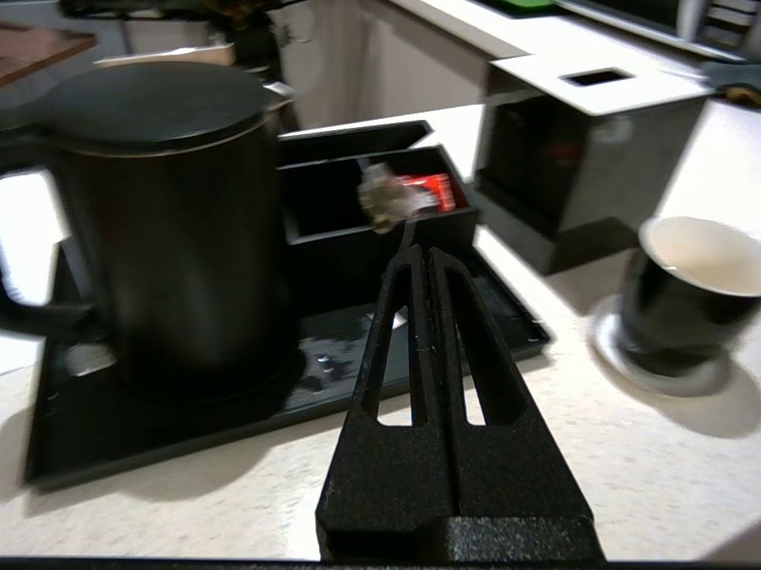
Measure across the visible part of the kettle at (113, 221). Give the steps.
Actual span ≈ 19.8 cm
Edge pixels: (97, 69), (132, 387)
Span in the image = √((132 − 97)² + (387 − 69)²) = 320 px
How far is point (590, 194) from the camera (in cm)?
43.2
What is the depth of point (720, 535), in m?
0.311
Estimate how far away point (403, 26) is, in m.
1.513
